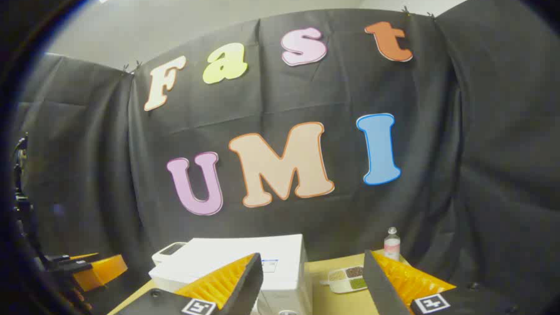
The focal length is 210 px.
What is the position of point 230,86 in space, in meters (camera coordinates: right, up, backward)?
(-0.207, 0.325, -0.742)

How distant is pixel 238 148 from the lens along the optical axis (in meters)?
0.74

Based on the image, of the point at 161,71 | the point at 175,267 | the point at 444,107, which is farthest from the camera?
the point at 161,71

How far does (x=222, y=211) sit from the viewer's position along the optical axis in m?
0.76

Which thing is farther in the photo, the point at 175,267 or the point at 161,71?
the point at 161,71

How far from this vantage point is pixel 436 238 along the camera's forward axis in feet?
2.15

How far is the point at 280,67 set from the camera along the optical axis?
0.72 m

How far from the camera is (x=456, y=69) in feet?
1.83

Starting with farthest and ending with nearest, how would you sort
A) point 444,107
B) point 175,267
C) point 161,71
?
1. point 161,71
2. point 444,107
3. point 175,267

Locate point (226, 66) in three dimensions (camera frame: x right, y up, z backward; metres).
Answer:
(-0.236, 0.430, -0.738)

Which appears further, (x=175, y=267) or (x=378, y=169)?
(x=378, y=169)

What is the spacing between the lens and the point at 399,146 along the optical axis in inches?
26.29

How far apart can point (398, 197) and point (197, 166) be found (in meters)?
0.81

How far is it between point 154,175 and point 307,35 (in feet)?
3.04

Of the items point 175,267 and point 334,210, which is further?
point 334,210

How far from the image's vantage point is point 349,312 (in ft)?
1.26

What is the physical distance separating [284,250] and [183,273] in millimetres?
289

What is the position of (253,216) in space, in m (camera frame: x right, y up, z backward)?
(-0.110, -0.259, -0.752)

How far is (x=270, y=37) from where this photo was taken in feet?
2.37

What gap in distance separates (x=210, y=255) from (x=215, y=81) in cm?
71.8

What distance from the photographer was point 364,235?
0.70m

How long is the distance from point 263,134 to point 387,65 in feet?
1.98

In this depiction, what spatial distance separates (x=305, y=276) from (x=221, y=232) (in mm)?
455
